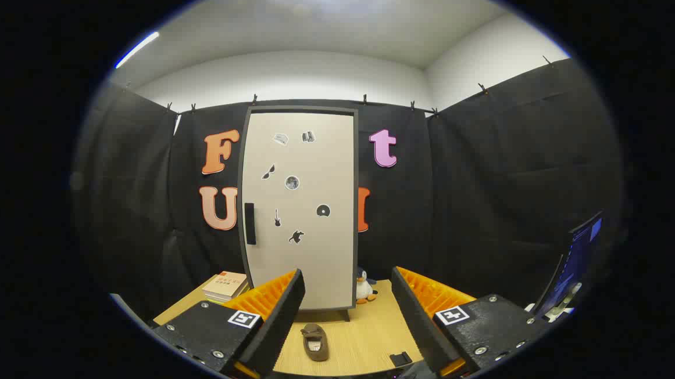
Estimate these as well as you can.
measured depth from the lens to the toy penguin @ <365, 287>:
29.7 inches
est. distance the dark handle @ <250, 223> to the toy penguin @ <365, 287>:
23.8 inches
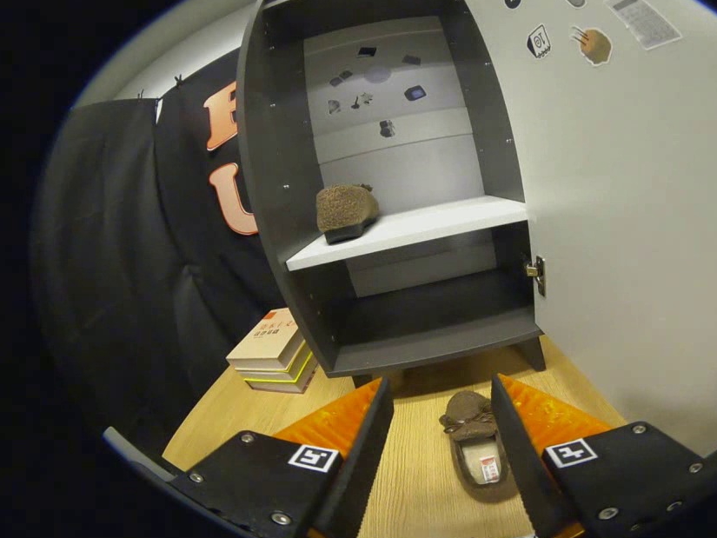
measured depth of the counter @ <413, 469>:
10.9 inches
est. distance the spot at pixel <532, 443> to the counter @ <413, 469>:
12.3 inches
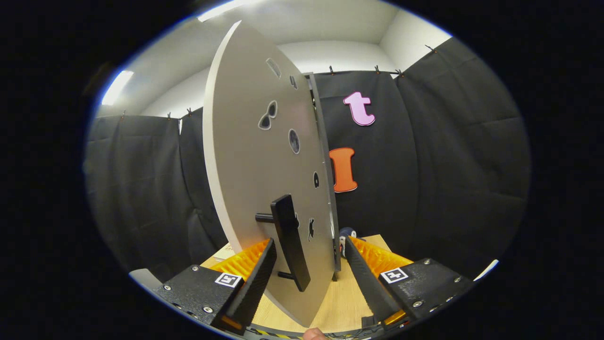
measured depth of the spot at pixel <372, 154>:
33.2 inches
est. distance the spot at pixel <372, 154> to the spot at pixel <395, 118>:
13.0 inches
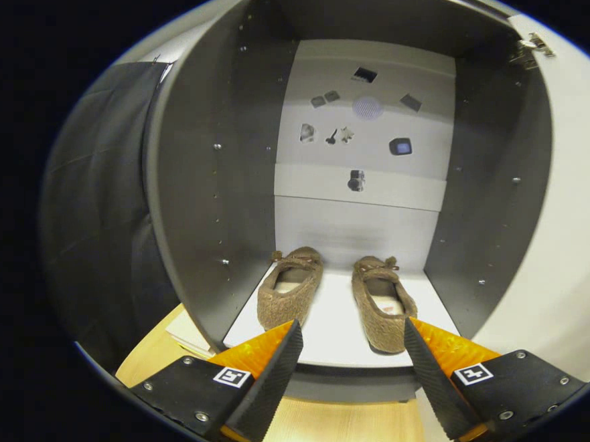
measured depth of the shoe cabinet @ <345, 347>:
9.1 inches
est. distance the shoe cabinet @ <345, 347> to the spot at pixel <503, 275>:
8.7 inches
